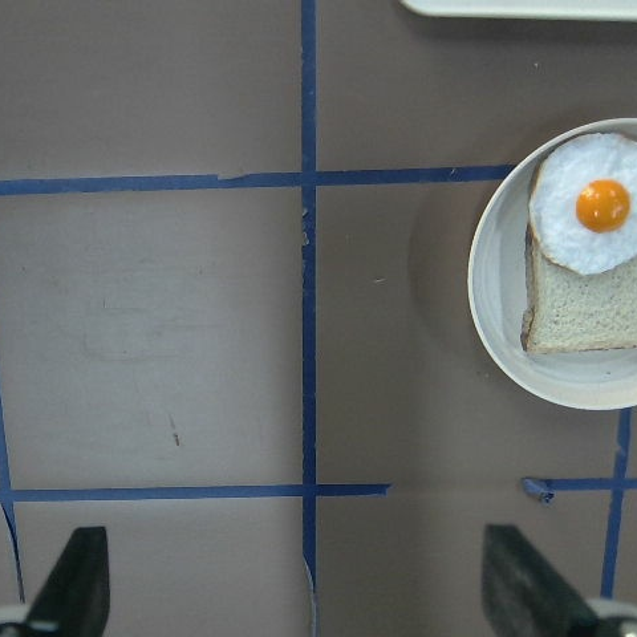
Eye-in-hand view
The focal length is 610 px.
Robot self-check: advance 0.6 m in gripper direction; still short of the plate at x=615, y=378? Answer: no
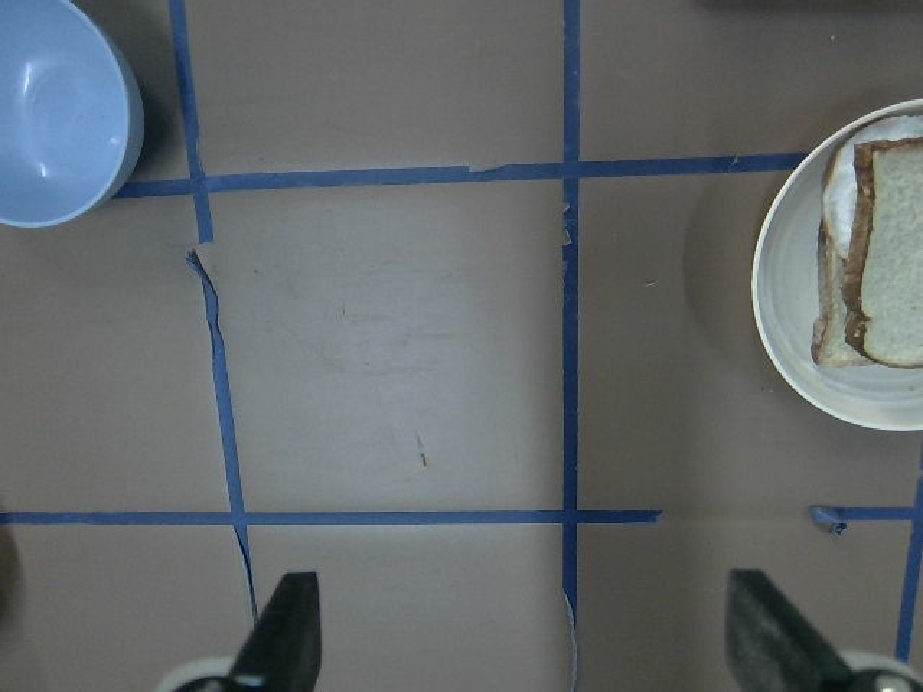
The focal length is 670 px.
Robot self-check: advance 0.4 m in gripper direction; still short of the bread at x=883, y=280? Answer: no
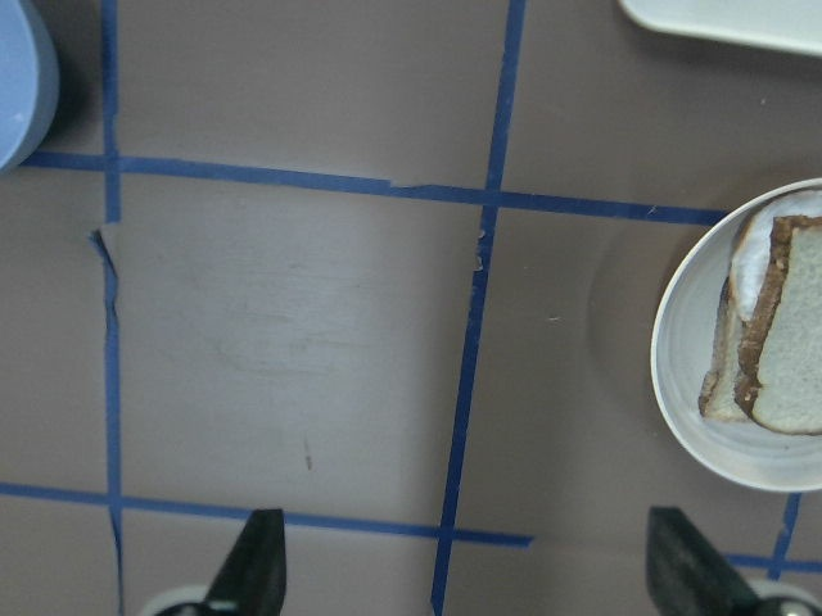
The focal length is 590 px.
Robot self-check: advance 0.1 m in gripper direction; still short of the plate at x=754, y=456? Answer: yes
